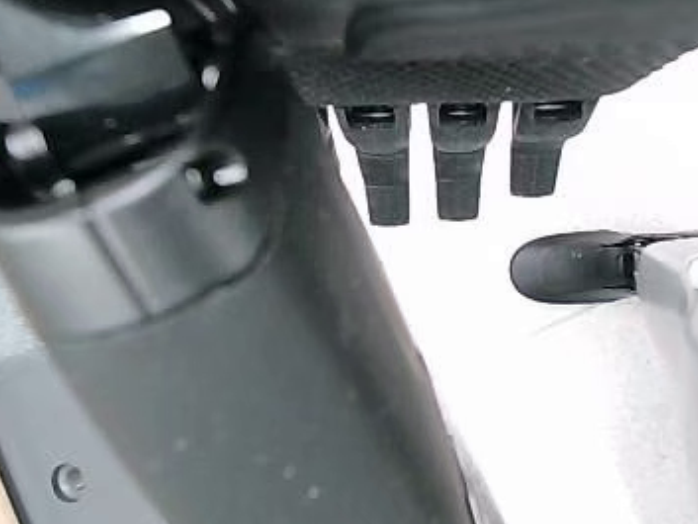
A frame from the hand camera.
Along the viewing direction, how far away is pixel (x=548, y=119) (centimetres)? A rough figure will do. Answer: approximately 12 cm
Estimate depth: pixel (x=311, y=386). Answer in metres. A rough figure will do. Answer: approximately 0.07 m
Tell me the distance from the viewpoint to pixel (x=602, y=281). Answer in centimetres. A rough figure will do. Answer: approximately 57 cm
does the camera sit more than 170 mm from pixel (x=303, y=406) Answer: no
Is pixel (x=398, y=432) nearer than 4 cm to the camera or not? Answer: no
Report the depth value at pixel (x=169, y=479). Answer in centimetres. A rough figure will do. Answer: approximately 7 cm
